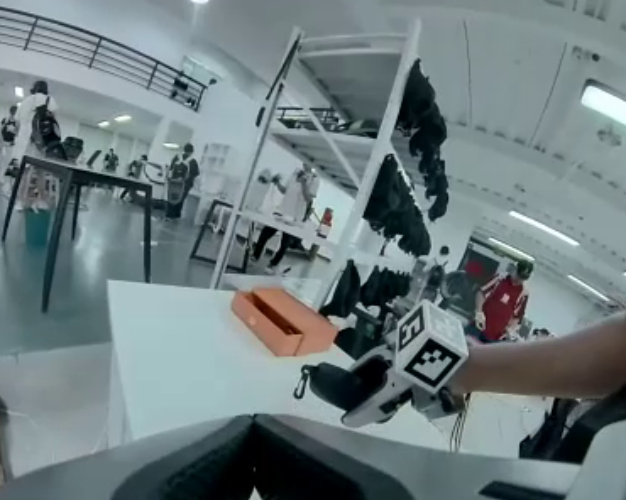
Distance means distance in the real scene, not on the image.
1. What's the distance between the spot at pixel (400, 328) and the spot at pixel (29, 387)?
The distance is about 1.244 meters.
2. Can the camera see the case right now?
Yep
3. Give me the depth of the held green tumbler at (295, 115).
No held green tumbler in view, so I can't say.
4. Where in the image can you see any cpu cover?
I don't see the cpu cover anywhere in the frame.
